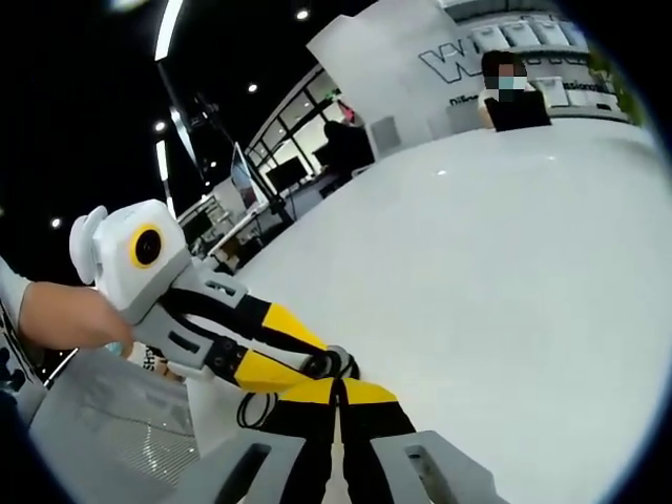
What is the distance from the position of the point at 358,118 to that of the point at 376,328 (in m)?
2.53

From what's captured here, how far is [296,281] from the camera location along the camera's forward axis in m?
0.32

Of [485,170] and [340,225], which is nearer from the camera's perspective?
[485,170]

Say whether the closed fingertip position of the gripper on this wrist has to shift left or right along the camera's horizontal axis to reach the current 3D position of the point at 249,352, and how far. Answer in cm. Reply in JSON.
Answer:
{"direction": "left", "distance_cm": 5.7}

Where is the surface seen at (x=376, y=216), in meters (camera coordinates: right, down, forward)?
(0.065, -0.086, 0.370)

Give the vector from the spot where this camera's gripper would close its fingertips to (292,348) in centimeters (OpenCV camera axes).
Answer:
(-3.6, -0.6, 1.9)

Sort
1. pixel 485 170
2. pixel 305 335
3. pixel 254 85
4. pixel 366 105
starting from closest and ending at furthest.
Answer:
pixel 305 335 → pixel 485 170 → pixel 366 105 → pixel 254 85

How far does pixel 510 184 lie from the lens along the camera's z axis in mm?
225

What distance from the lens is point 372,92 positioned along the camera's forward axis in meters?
1.77

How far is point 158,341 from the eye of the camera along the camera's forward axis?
98mm

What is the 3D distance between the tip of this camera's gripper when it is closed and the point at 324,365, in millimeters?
16

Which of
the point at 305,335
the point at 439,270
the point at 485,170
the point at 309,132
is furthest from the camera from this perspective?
the point at 309,132

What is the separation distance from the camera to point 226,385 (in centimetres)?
19.6

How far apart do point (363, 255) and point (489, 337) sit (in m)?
0.19

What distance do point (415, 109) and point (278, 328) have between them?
7.737ft

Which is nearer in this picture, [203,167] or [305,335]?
[305,335]

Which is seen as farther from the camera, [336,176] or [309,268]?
[336,176]

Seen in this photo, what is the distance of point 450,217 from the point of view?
24.2cm

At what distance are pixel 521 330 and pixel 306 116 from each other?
3.75m

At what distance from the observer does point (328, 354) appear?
14.0 cm

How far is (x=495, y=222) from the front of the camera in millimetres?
189

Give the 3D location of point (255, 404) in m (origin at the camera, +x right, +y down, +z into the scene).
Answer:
(-0.072, 0.120, 0.156)

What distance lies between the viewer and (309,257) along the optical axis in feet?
1.23

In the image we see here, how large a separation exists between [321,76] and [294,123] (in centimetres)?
100.6

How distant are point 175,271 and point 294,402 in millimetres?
115

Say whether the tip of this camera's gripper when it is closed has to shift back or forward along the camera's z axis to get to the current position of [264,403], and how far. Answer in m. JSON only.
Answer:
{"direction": "forward", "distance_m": 0.029}

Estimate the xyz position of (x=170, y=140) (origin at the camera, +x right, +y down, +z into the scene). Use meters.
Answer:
(-2.227, -1.685, 1.949)
